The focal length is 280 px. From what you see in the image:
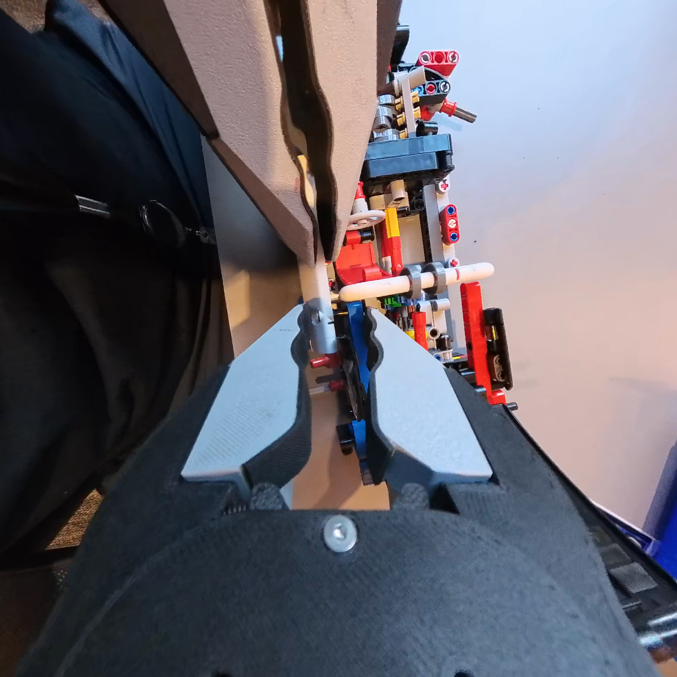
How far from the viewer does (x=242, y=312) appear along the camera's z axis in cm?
18.9

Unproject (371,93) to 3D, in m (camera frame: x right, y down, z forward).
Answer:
(0.012, -0.087, 0.101)

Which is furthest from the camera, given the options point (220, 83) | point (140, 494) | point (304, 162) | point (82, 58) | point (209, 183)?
point (82, 58)

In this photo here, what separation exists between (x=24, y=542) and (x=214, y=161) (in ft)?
0.91

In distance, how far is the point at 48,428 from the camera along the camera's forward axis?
0.455 feet

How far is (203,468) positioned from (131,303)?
15.7 cm

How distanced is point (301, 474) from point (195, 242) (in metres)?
0.17

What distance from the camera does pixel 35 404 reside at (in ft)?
0.43

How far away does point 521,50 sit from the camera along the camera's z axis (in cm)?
18.8

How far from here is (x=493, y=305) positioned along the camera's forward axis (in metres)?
0.21

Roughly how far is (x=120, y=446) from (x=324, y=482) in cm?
14.3

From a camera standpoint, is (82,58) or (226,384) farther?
(82,58)

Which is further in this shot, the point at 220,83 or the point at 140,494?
the point at 220,83

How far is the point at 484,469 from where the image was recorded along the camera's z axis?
0.06 metres

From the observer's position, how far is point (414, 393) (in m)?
0.09

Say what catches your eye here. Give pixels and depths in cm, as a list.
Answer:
- grey connector (322, 330): 14.3 cm

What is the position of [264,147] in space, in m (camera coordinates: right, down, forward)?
(-0.024, -0.063, 0.094)

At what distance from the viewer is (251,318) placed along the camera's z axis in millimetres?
190
